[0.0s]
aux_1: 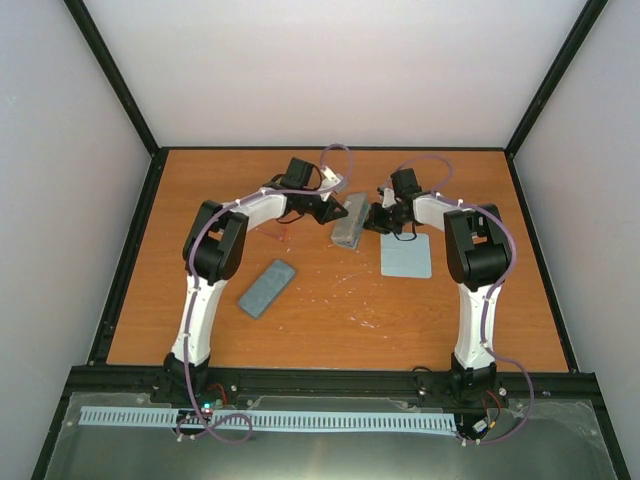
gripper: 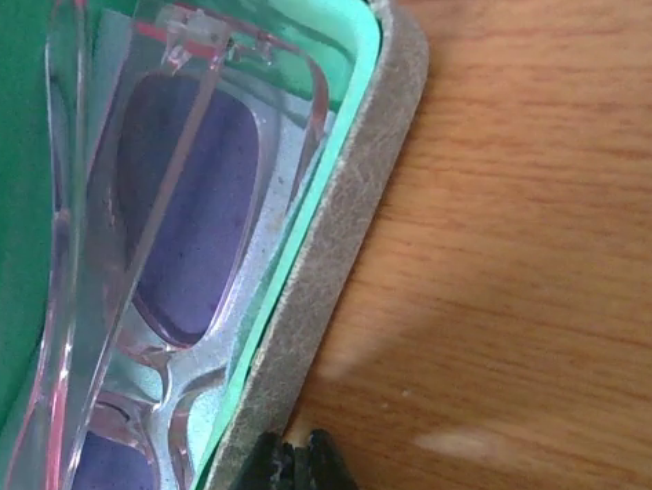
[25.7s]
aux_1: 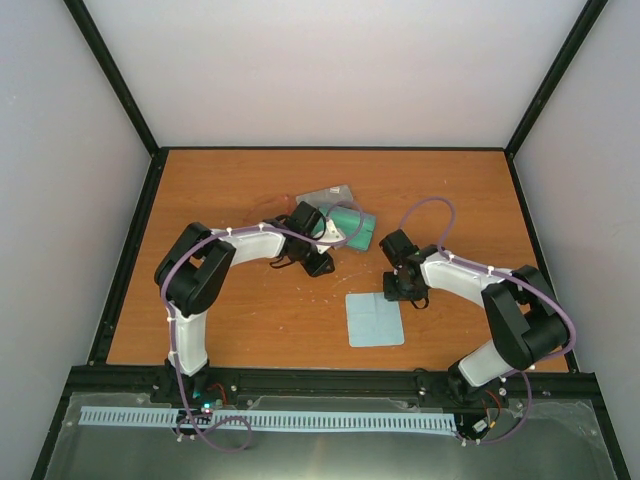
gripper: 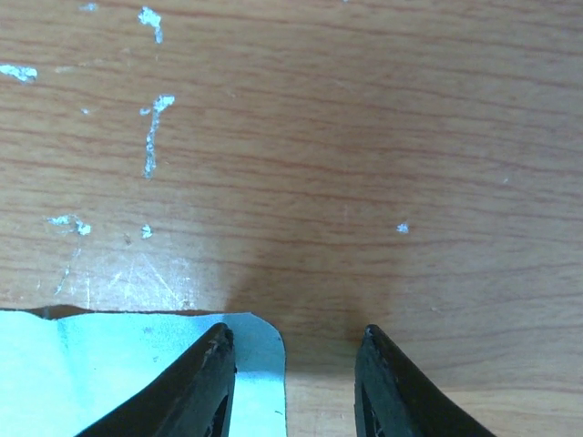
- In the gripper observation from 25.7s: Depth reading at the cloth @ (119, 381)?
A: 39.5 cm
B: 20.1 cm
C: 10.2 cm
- C: 10.2 cm
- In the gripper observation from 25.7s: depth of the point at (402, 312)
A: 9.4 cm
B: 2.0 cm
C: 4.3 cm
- A: 9.4 cm
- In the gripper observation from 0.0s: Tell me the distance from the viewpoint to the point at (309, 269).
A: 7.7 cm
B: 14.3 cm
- A: 7.7 cm
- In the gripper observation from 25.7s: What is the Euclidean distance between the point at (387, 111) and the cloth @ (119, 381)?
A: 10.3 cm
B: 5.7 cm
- A: 10.3 cm
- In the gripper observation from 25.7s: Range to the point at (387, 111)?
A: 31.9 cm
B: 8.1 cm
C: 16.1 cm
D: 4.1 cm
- B: 8.1 cm
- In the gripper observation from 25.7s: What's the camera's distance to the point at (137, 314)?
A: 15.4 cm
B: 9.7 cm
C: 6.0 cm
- B: 9.7 cm
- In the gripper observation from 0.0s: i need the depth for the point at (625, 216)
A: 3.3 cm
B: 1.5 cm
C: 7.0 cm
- C: 7.0 cm
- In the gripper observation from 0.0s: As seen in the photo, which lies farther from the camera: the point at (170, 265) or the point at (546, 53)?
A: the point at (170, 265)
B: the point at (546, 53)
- A: the point at (170, 265)
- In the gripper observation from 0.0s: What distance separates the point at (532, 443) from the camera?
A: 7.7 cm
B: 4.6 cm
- A: 7.7 cm
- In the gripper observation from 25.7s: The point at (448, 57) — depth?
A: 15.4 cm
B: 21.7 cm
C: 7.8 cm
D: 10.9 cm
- C: 7.8 cm
